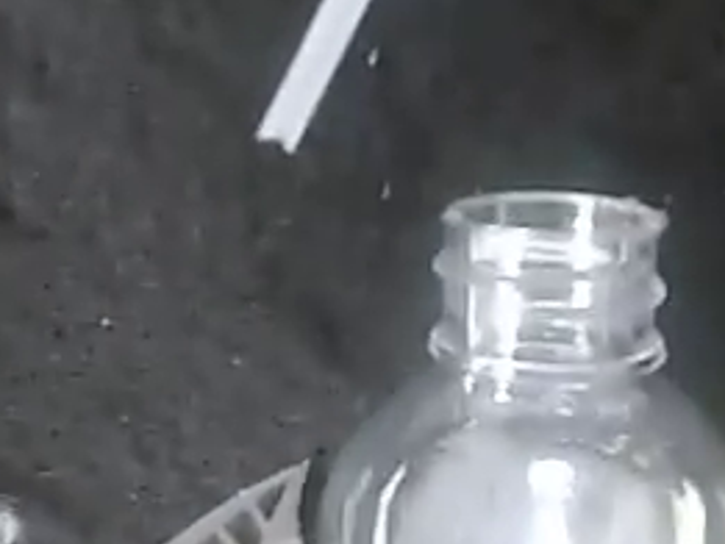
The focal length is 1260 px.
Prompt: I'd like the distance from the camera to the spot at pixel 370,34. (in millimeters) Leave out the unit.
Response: 142

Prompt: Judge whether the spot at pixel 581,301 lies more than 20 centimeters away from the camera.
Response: no

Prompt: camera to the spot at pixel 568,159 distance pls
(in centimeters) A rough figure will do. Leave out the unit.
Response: 14

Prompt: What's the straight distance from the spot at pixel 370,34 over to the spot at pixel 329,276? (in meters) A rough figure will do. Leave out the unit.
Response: 0.03

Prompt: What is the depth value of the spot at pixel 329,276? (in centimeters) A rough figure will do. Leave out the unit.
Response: 15

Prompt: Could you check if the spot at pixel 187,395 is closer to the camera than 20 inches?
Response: yes

